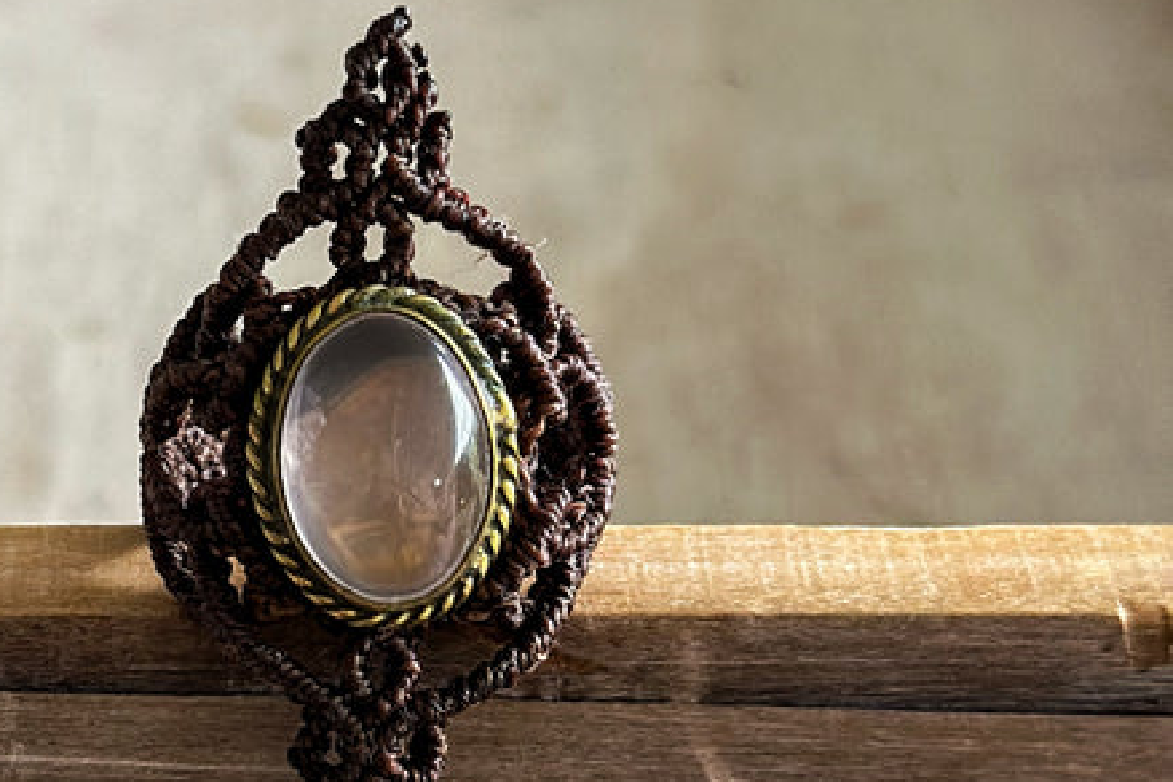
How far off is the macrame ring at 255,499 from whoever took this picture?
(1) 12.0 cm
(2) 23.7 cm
2

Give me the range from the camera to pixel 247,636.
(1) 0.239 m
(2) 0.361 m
1

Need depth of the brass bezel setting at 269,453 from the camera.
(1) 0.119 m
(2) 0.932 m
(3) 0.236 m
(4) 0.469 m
3

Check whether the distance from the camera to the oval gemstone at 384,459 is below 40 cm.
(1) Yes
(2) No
1

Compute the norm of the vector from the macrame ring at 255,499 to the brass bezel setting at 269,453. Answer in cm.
0.3 cm.

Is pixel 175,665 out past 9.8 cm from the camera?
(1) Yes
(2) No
1

